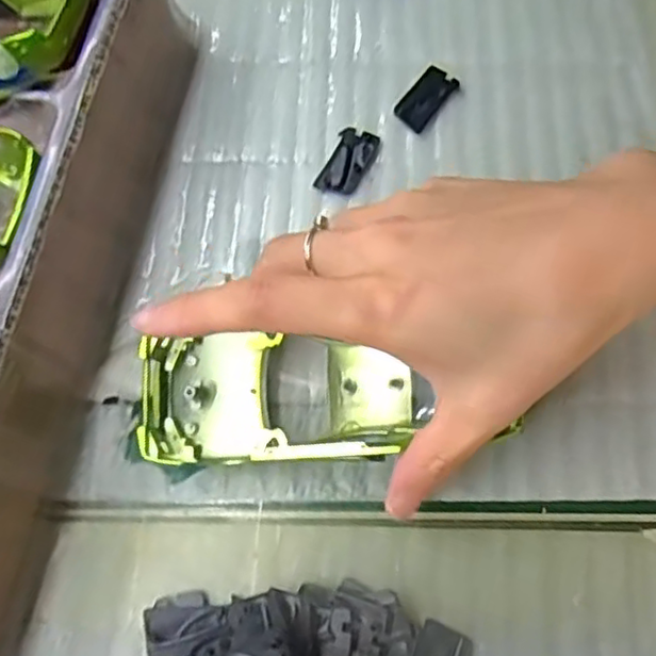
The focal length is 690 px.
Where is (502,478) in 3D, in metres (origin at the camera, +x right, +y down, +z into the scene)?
(0.064, 0.055, 0.244)

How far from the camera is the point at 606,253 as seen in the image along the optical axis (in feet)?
0.61

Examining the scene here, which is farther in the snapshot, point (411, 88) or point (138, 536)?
point (411, 88)

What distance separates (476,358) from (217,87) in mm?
199

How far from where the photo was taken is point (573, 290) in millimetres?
189

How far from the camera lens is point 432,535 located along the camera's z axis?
0.24m

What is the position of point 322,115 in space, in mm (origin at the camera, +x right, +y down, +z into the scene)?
(-1, -94, 309)

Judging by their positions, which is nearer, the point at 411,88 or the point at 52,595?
the point at 52,595

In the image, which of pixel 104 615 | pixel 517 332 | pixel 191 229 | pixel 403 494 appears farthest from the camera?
pixel 191 229

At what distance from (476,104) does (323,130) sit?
0.230 feet

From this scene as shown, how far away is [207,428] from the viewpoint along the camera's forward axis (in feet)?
0.85

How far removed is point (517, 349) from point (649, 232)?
5.0 cm

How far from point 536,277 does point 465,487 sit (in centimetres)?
9.2

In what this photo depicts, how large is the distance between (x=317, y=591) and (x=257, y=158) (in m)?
0.18

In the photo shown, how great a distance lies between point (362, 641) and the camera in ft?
0.73

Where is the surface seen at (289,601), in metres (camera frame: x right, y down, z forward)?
(-0.012, 0.091, 0.232)

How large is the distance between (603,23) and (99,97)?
0.23 metres

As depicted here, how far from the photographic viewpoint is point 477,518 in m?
0.24

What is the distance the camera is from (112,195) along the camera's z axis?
0.28 metres

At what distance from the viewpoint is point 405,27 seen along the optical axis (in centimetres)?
32.4

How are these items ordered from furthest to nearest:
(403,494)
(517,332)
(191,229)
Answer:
(191,229) > (403,494) > (517,332)

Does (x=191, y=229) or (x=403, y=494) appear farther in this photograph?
(x=191, y=229)

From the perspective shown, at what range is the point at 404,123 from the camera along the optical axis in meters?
0.30
